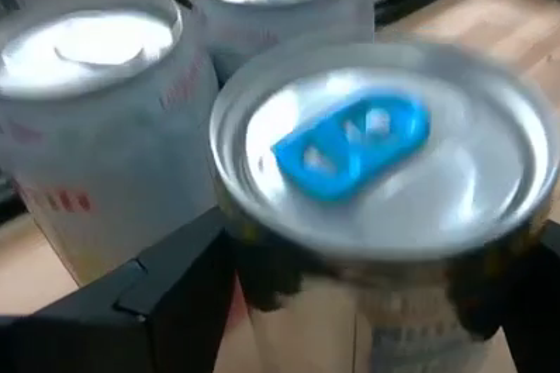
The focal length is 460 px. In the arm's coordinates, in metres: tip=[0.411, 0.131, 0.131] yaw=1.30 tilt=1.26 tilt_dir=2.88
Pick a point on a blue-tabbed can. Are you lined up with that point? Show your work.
Blue-tabbed can: at (382, 187)
Going straight down, the gripper lands at: (348, 222)
Error right in the picture ≈ 0.003 m
Error up in the picture ≈ -0.021 m (measured in the arm's xy plane; from this camera angle, the point appears above the landing spot)
Picture right, in the arm's axes = (cos(yaw), sin(yaw)) = (cos(1.30), sin(1.30)) = (0.267, 0.964)
Picture up, in the arm's axes = (-sin(yaw), cos(yaw)) = (-0.964, 0.267)
Move = error right × picture right + error up × picture up = 0.003 × (0.267, 0.964) + (-0.021) × (-0.964, 0.267) = (0.021, -0.003) m
New position = tip + move = (0.411, 0.131) + (0.021, -0.003) = (0.432, 0.128) m
Distance to move = √(0.021² + (-0.003)²) = 0.021 m
Lined up (within 0.02 m)? 0.021 ≥ 0.02, so no
